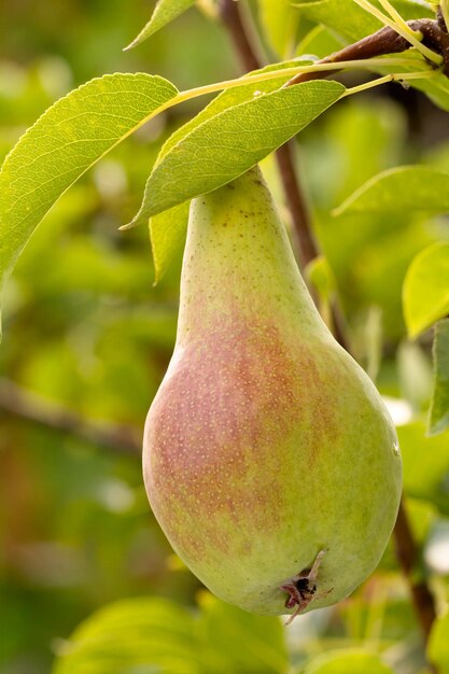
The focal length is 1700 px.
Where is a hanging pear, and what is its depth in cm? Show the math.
Position in the image: (266, 422)
Edge pixels: (224, 186), (298, 609)
Span in pixels = sqrt((298 - 224)**2 + (609 - 186)**2) = 429 px
Real span ~ 10.9 cm
Distance from the camera = focal length * real span / span in pixels = 1700 * 10.9 / 429 = 43.2 cm
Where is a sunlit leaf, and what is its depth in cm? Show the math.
Position in the image: (234, 143)
Edge pixels: (135, 219), (337, 83)
Span in pixels = sqrt((337 - 135)**2 + (219 - 83)**2) = 244 px
Real span ~ 6.3 cm
Distance from the camera = focal length * real span / span in pixels = 1700 * 6.3 / 244 = 43.9 cm
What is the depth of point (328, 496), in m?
0.424
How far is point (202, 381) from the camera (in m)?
0.439
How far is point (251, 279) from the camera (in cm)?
45.6
